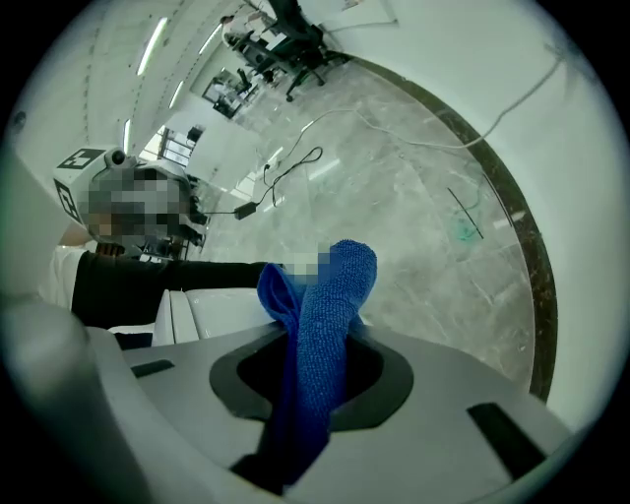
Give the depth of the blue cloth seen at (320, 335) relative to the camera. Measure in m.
0.074 m

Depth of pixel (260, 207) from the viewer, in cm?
85.6 cm

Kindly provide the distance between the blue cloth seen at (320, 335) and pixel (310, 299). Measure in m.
0.022 m

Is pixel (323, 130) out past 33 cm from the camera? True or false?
true

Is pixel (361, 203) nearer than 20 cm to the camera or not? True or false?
false

